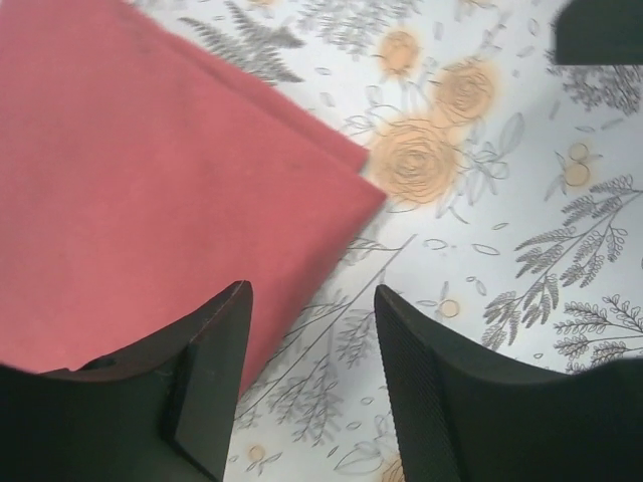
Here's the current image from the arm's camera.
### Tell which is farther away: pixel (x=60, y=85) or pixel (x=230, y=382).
pixel (x=60, y=85)

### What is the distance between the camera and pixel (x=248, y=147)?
roughly 19.0 cm

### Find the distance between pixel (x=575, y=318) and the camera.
roughly 19.1 cm

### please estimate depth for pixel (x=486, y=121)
roughly 19.4 cm

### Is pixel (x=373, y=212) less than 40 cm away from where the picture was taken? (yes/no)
yes

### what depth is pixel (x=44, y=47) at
roughly 20.6 cm

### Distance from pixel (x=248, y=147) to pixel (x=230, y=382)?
roughly 11.3 cm

